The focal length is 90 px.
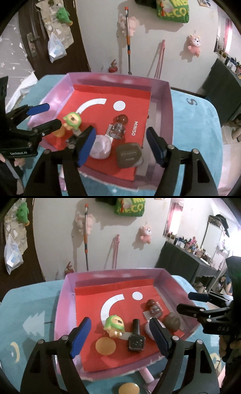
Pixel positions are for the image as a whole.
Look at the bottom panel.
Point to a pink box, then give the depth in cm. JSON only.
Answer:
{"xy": [63, 312], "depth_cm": 15.7}

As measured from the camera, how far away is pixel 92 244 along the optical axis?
0.973m

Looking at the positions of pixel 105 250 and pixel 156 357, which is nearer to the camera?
pixel 156 357

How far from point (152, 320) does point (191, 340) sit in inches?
8.54

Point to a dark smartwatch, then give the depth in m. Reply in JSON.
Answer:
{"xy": [136, 341], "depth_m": 0.163}

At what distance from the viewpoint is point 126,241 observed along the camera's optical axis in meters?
1.060

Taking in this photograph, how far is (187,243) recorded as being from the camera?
1.088 m

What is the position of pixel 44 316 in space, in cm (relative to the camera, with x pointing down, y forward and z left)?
(6.0, 18.5, 20.4)

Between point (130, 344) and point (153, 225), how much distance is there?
136.8 cm

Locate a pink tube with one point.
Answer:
[147, 373]

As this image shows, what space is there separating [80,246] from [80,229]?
23.8 cm

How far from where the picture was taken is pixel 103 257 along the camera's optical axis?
3.738 ft

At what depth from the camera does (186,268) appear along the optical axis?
91.4 centimetres

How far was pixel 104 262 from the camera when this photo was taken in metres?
1.198

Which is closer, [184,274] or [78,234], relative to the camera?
[78,234]

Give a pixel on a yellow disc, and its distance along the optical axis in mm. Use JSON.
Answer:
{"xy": [105, 346], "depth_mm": 152}

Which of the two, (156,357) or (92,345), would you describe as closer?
(156,357)

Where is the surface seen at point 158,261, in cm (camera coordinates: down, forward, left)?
(-55.6, 141.3, -65.0)

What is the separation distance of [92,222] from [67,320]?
3.319ft

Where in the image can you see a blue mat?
(30,312)

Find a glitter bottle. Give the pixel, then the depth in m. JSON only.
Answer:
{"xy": [154, 309], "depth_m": 0.227}

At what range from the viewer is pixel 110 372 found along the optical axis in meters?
0.116

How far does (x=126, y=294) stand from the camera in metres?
0.278
